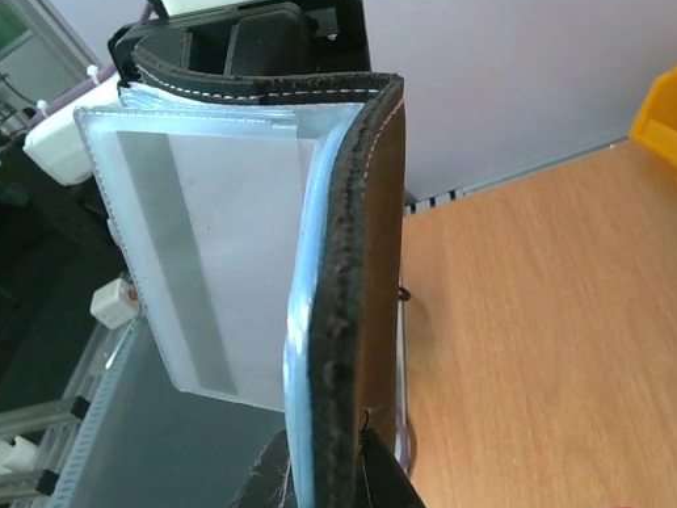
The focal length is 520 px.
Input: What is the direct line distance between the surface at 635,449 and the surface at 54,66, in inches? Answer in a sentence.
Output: Taking depth into account, the surface at 635,449 and the surface at 54,66 are 33.9 in apart.
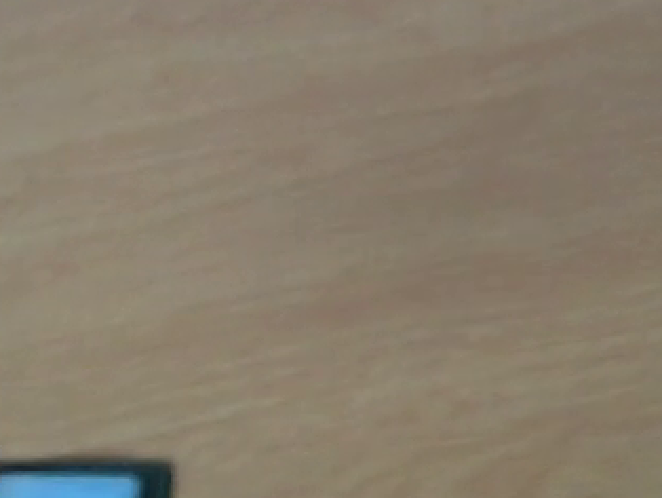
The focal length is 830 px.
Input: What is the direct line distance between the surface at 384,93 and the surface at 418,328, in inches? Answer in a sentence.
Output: Taking depth into account, the surface at 384,93 and the surface at 418,328 are 4.9 in apart.
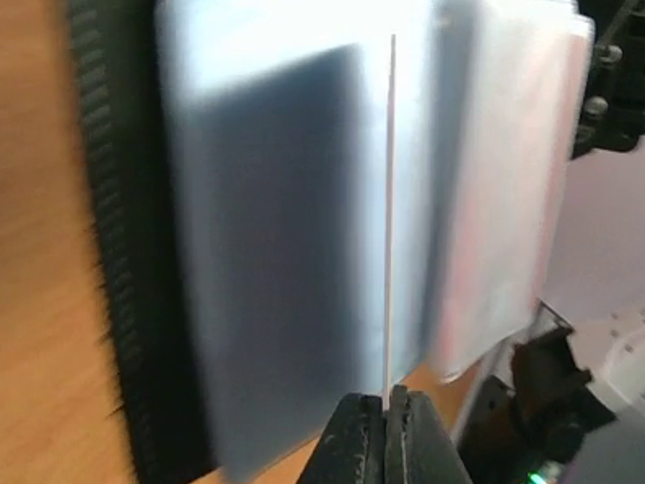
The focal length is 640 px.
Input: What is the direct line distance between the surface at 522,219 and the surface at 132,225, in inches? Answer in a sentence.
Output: Taking depth into account, the surface at 522,219 and the surface at 132,225 are 4.3 in apart.
